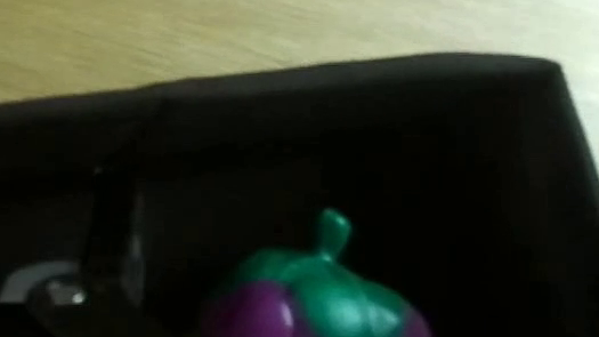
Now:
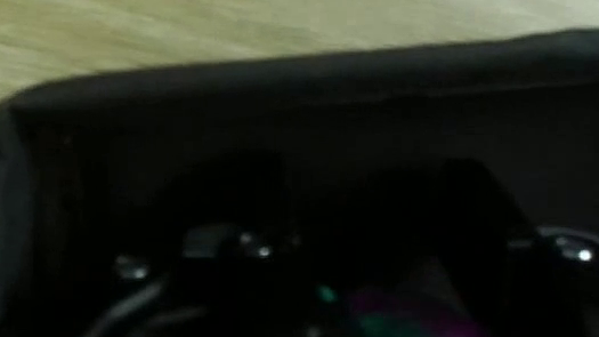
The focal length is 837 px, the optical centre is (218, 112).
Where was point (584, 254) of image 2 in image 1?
on the gripper
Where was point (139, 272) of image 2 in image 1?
on the gripper
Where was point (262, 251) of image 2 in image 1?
on the gripper
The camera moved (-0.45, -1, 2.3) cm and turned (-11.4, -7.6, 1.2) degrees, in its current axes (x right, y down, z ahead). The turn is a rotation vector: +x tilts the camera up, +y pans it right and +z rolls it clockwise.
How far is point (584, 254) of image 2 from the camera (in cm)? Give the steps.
Same point in image 1: it moves with the camera, so can't triangulate
Depth by eye ≈ 12.6 cm
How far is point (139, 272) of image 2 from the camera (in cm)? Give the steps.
Same point in image 1: it moves with the camera, so can't triangulate
Depth by eye ≈ 11.8 cm
